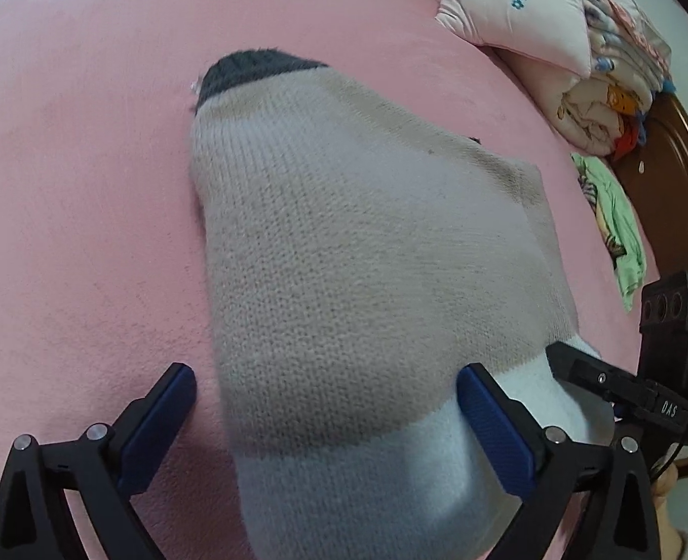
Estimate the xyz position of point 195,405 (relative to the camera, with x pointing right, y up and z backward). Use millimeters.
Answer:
(-54, -46, -98)

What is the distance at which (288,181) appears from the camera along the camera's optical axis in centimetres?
9.7

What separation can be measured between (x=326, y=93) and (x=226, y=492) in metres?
0.176

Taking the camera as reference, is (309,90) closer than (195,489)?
No

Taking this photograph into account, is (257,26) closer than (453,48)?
Yes

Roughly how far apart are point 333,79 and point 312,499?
17.1cm

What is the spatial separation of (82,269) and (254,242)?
7.4cm

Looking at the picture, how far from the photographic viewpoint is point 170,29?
0.515ft

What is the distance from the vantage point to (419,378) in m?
0.084

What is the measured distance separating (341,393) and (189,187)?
0.111 metres

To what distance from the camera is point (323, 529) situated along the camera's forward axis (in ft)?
0.201

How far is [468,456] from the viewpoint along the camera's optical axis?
3.41 inches

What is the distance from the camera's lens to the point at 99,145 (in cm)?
10.8

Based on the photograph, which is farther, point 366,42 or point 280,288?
point 366,42

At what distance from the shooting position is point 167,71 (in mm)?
143

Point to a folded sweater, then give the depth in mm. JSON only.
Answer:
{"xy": [364, 290], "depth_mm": 89}

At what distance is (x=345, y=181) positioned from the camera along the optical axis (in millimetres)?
106

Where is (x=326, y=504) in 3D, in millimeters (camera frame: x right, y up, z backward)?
(-3, -57, -64)
